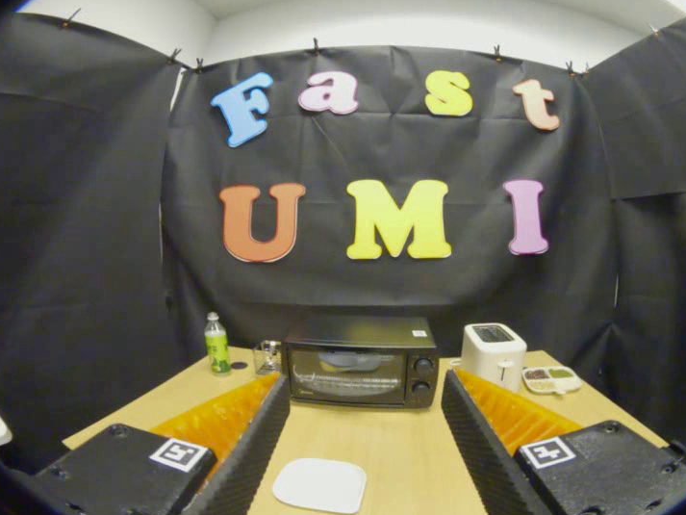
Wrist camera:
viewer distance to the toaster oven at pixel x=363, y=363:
61.0 cm
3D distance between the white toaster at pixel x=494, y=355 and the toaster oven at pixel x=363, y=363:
28.3 cm
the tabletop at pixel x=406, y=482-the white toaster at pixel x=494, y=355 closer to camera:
the tabletop
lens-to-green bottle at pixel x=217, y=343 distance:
77.4 cm
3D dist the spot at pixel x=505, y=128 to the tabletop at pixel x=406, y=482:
126.2 cm
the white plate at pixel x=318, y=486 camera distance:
36.7 cm
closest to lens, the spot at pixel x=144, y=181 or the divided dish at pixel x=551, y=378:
the divided dish at pixel x=551, y=378
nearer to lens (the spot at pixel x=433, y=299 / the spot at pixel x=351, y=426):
the spot at pixel x=351, y=426
